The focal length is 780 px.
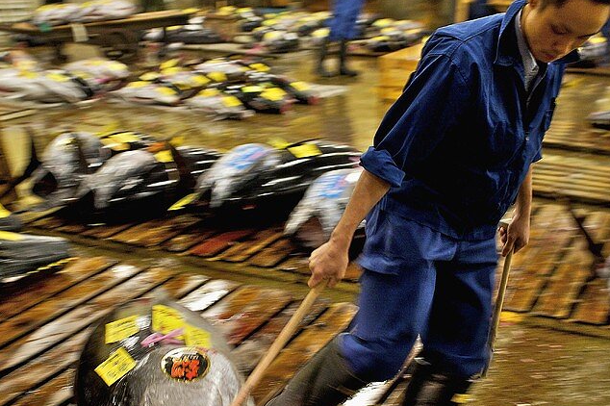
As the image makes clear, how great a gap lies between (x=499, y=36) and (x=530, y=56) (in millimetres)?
94

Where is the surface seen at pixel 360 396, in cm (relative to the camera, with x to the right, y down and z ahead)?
(20, 72, 288)

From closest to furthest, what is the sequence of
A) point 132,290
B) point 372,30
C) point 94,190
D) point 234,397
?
point 234,397, point 132,290, point 94,190, point 372,30

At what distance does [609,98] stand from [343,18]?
10.6 ft

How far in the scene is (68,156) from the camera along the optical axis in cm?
468

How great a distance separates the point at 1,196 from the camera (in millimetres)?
4752

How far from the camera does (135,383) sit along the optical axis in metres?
2.13

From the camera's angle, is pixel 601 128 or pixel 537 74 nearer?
pixel 537 74

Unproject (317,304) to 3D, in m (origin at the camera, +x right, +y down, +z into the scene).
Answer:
(0.06, 0.48, 3.69)

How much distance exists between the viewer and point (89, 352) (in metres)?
2.35

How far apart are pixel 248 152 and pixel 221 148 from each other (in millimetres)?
1968

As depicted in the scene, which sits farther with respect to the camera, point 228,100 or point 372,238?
point 228,100

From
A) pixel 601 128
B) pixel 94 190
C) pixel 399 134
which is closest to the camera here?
pixel 399 134

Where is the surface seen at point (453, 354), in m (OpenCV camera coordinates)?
(0.40, 0.40, 2.08)

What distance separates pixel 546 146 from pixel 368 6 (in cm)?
1117

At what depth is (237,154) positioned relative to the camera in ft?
14.8

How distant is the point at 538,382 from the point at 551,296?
833mm

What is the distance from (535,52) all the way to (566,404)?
1.57m

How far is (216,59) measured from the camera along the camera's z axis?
1019 cm

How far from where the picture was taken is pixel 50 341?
3.25 meters

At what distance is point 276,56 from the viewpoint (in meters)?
11.8

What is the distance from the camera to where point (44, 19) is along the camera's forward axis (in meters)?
9.82
